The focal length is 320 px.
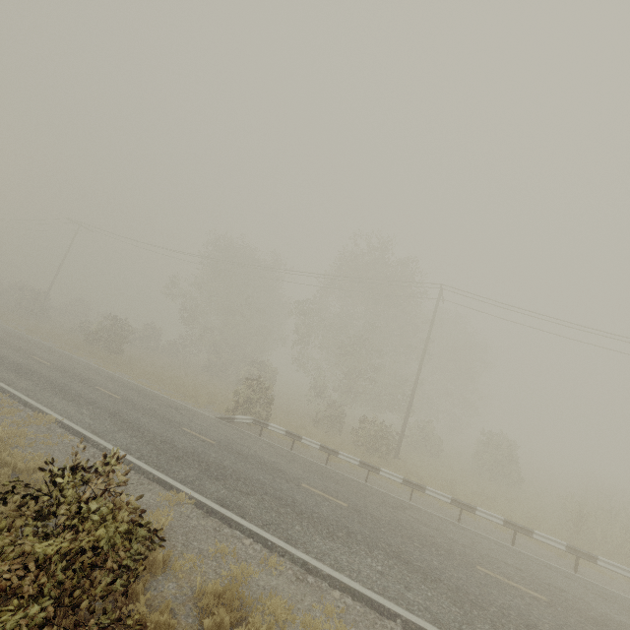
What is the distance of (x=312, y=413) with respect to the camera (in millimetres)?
26797

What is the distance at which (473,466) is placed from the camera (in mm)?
27375

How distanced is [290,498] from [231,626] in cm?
496

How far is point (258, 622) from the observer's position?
516 cm

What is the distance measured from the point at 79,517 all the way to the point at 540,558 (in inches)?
616

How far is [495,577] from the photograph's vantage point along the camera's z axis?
9086 millimetres

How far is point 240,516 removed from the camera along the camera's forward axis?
8469 millimetres

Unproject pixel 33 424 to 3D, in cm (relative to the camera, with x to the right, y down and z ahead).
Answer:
(-935, 365, 1048)

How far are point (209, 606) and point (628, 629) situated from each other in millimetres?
11215

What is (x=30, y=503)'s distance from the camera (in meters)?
4.20

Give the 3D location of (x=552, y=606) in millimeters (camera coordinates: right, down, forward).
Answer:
(6374, 7825, 8445)

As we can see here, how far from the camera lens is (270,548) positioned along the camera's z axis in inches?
302

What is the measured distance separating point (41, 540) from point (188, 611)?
9.92 ft

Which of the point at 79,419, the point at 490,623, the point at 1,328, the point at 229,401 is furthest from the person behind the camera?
the point at 1,328

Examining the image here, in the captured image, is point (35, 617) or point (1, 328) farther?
point (1, 328)

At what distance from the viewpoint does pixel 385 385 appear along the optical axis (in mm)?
28500

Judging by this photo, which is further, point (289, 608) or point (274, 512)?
point (274, 512)

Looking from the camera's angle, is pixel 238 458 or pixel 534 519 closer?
pixel 238 458

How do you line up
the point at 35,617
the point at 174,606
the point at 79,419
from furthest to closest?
the point at 79,419 > the point at 174,606 > the point at 35,617

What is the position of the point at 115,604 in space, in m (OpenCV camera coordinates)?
(-3.28, 4.76, 5.18)

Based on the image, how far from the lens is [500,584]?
28.9 ft
